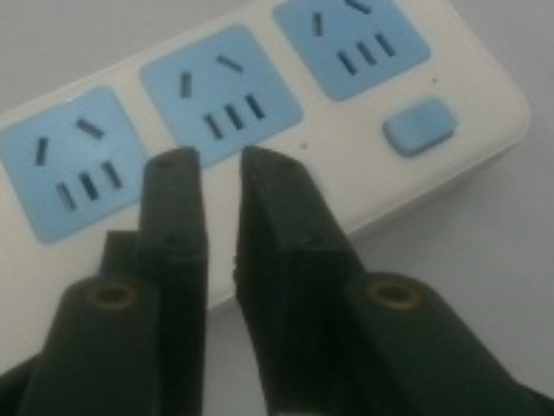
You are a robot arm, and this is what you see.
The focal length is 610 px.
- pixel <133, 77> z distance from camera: 15.9 cm
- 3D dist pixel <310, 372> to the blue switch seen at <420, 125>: 10.0 cm
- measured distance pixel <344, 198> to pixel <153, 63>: 6.2 cm
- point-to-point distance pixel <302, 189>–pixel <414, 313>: 2.6 cm
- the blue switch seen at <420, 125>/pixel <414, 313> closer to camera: pixel <414, 313>
